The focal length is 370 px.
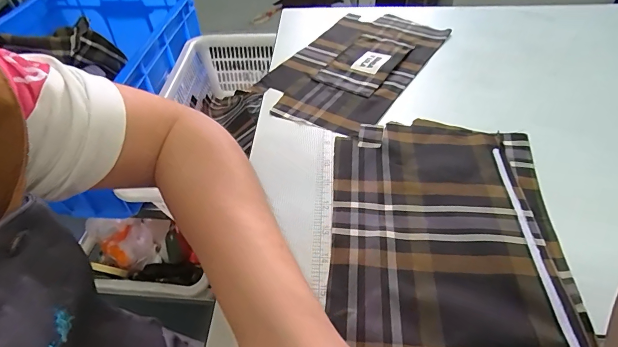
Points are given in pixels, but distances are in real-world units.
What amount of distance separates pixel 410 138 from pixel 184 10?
69.5 cm

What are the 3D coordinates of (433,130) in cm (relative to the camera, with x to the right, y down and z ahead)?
(12.8, -4.5, 37.2)

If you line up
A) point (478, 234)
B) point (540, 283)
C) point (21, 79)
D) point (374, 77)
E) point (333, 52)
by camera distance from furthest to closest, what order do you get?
point (333, 52) > point (374, 77) > point (478, 234) > point (540, 283) > point (21, 79)

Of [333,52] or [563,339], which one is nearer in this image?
[563,339]

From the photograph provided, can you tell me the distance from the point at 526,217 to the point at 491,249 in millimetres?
48

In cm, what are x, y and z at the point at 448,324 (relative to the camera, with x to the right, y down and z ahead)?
(8.8, 9.5, 23.4)

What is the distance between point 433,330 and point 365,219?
0.319 feet

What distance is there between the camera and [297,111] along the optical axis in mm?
406

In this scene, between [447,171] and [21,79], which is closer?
[21,79]

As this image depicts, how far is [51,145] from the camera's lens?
20.8 cm

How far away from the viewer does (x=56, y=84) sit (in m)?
0.218

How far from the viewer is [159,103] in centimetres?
27.9

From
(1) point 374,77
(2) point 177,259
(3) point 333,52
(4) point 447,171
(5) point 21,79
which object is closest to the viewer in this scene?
(5) point 21,79

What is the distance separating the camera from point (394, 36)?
517mm

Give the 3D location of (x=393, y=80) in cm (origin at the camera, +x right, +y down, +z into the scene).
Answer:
(10.3, -11.3, 43.7)

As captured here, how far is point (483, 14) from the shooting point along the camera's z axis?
56.2 cm

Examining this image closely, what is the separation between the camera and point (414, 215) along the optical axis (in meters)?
0.300

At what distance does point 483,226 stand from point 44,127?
303mm

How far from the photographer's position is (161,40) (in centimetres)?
71.8

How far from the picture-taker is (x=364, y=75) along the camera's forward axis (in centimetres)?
44.7

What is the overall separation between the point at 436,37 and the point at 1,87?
0.500m

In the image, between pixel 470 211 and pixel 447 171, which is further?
pixel 447 171

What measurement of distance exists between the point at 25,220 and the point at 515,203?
1.091 ft
